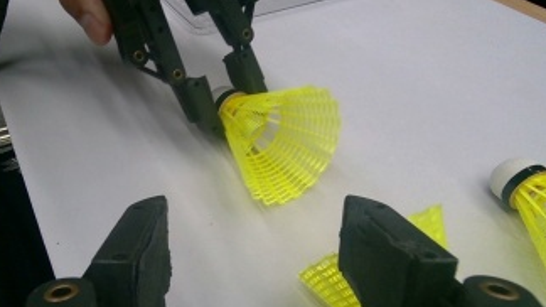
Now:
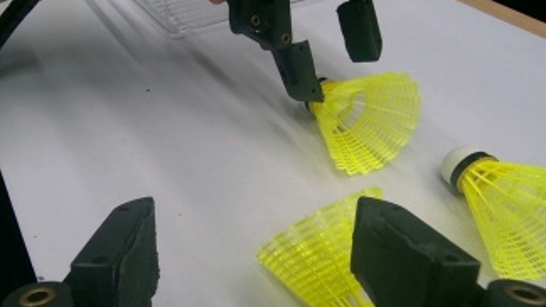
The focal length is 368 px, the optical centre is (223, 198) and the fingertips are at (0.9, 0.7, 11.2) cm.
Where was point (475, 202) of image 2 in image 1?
[533, 220]
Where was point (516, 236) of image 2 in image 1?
out of view
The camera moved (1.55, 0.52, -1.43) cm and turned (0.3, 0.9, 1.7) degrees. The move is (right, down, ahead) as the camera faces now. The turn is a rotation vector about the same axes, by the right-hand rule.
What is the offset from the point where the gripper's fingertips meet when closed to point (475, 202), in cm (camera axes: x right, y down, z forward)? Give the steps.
Match in image 1: (533, 220)
Lens distortion: small
Without the rotation = (533, 220) rotated by (-0.3, -0.9, -1.7) degrees = (524, 213)
Shift in x = 524 - 475 = 49 px
Pixels from centre = 524 - 223 = 301 px
Depth = (focal length * move right - pixels from centre * move ahead) / shift = (368 * 1.55 - 301 * (-1.43)) / 49 = (570.4 - (-430.43)) / 49 = 1000.83 / 49 = 20.4 cm
Right of the camera = (x - centre x) * depth / focal length = (475 - 223) * 20.4 / 368 = 14.0 cm
Down from the camera = (y - centre y) * depth / focal length = (202 - 198) * 20.4 / 368 = 0.2 cm
From the fingertips = (right, down, depth) - fingertips = (14.0, 0.2, 20.4) - (0.9, 0.7, 11.2) = (13.1, -0.5, 9.2) cm
Between the fingers? no
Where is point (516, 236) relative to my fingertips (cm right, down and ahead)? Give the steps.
Match in image 1: out of view, so can't triangulate
Estimated depth ~ 19.5 cm
Right of the camera ~ 15.7 cm
Down from the camera ~ 2.0 cm
From the fingertips = (right, down, depth) - fingertips = (15.7, 2.0, 19.5) - (0.9, 0.7, 11.2) = (14.8, 1.3, 8.3) cm
Between the fingers? no
